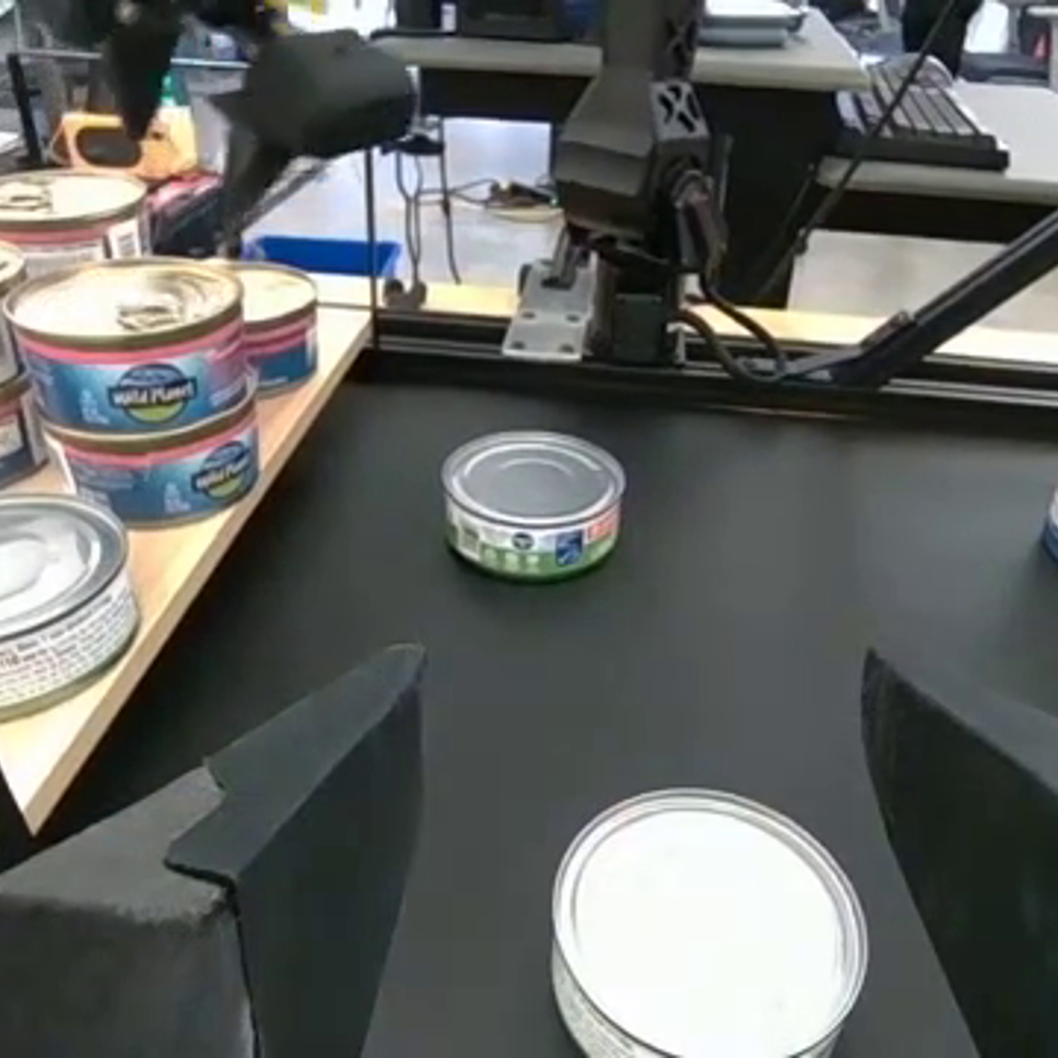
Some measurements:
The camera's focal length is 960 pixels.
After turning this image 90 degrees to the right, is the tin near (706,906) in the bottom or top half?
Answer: bottom
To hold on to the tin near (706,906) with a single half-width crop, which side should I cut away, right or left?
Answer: left
